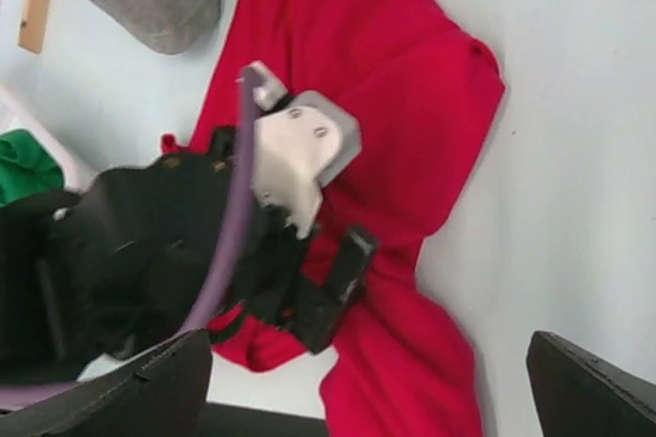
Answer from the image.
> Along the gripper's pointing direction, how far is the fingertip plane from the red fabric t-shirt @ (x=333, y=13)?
366mm
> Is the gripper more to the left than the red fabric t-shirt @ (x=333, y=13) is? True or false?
false
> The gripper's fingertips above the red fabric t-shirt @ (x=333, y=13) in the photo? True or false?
false
